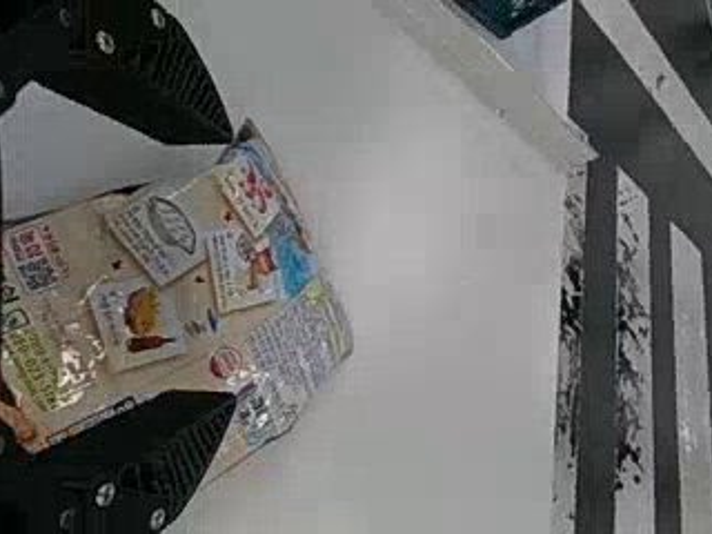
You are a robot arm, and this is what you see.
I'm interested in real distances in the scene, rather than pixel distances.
Prompt: Tell me how far it is between pixel [372, 439] and pixel [570, 208].
Response: 80.4 inches

Prompt: I'd like the distance from the camera to pixel [372, 439].
Response: 14.3 inches

Prompt: How far back is pixel [570, 208] relative to pixel [526, 167], as seen by the camera?
Response: 61.3 inches

Prompt: Which is farther out, pixel [406, 357] or pixel [228, 52]?
Response: Pixel [406, 357]

